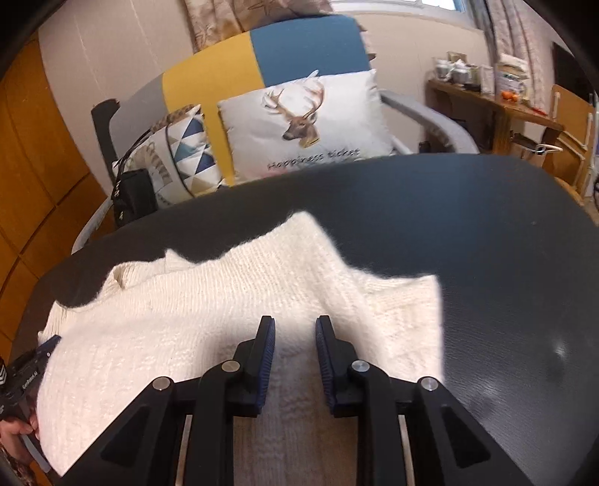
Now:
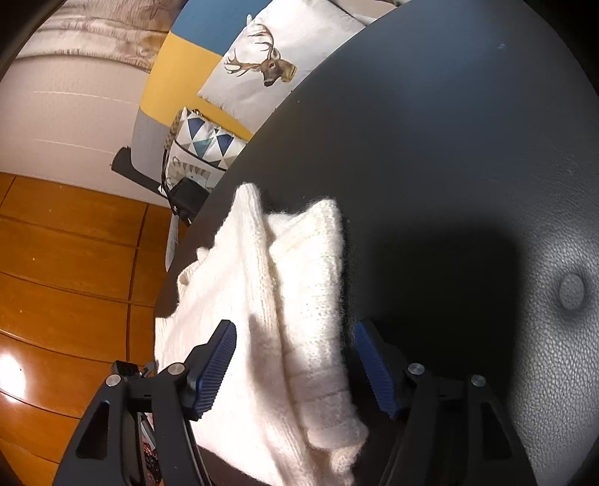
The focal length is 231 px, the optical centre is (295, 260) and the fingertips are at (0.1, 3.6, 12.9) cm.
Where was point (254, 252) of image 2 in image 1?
[345, 294]
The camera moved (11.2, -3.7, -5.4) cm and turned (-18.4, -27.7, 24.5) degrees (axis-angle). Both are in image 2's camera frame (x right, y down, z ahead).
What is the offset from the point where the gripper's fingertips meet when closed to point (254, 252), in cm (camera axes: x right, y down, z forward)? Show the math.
Match in image 1: (345, 294)
Lens distortion: small
With the camera's turn undone = (345, 294) rotated by (18.4, 27.7, -24.5) degrees = (484, 158)
Disparity in x = 484 - 254 = 230 px
Pixels from centre = 484 - 295 = 189 px
Depth = (focal length * move right - pixels from centre * move ahead) / disparity = (231 * 11.2 - 189 * (-5.4)) / 230 = (2587.2 - (-1020.6)) / 230 = 3607.8 / 230 = 15.7 cm
Right of the camera = (x - centre x) * depth / focal length = (254 - 295) * 15.7 / 231 = -2.8 cm
Down from the camera = (y - centre y) * depth / focal length = (252 - 260) * 15.7 / 231 = -0.5 cm
Offset = (right, down, depth) - fingertips = (-2.8, -0.5, 15.7) - (0.1, 3.6, 12.9) = (-2.9, -4.1, 2.8) cm
Would the fingertips close on that exact spot? no
